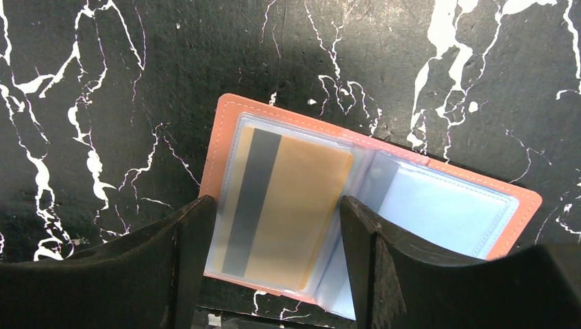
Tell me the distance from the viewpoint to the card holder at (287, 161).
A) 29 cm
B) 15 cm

B

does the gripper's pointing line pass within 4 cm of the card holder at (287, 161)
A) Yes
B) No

A

